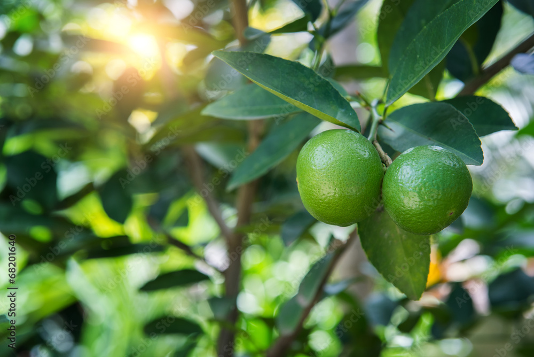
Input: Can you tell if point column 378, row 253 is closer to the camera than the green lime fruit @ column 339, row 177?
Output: no
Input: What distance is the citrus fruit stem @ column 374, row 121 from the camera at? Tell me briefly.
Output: I'd estimate 0.280 m.
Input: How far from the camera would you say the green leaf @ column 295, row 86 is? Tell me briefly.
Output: Looks like 0.260 m.
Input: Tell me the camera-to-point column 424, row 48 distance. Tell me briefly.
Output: About 0.259 m.
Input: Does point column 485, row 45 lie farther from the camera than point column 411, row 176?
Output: yes
